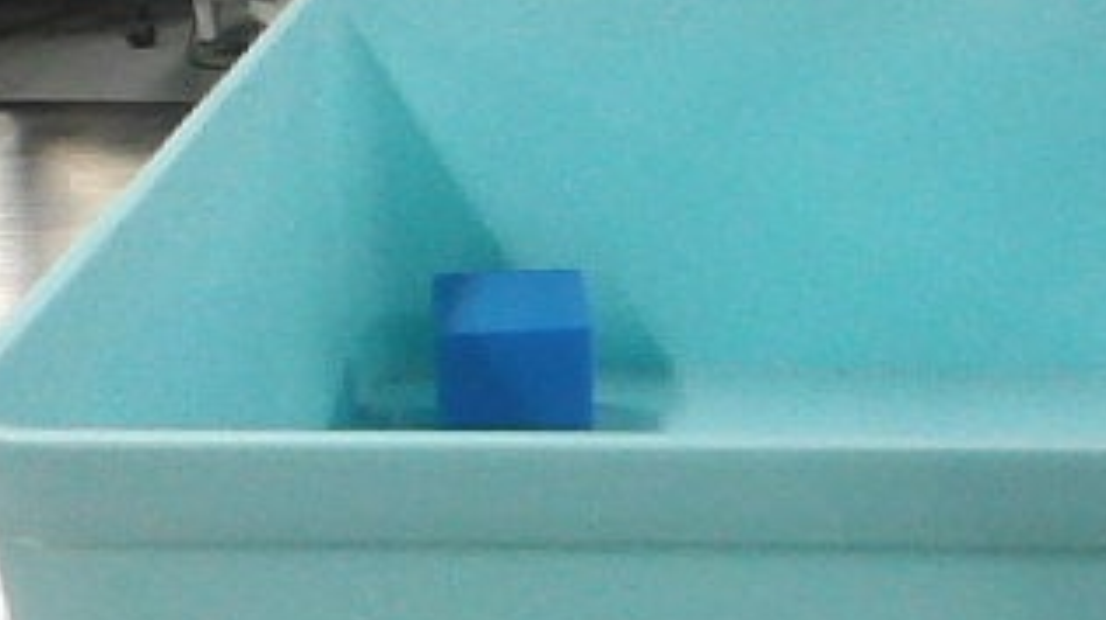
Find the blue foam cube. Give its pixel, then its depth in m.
(516, 348), 0.378 m
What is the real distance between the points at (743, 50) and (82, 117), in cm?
34.5
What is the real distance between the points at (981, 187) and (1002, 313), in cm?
3.3
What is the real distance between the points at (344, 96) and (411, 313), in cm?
5.7
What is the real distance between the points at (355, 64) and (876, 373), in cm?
14.9
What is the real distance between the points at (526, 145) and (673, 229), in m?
0.042
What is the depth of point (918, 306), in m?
0.428
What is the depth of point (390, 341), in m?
0.434
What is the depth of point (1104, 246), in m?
0.419
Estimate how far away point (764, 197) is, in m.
0.420
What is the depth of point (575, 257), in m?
0.429
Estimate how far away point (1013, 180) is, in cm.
41.4
